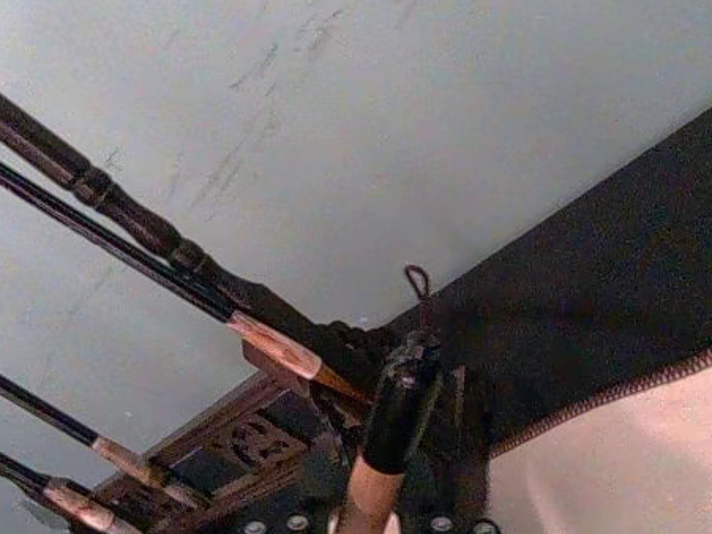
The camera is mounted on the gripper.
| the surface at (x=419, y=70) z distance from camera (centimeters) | 33.3 |
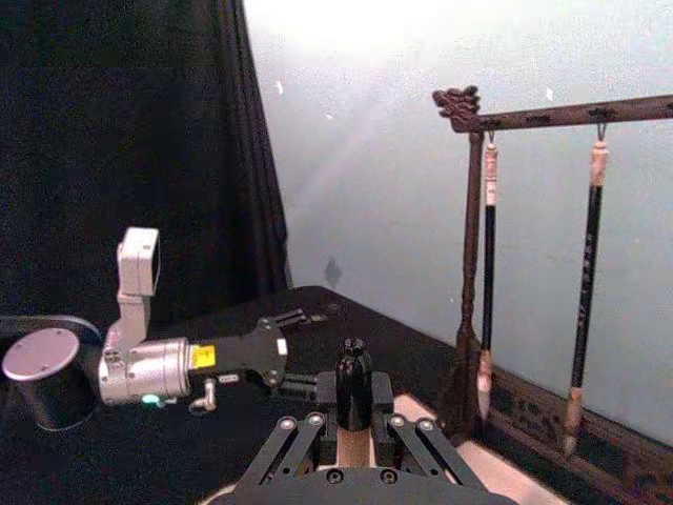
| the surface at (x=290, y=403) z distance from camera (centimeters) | 54.6 |
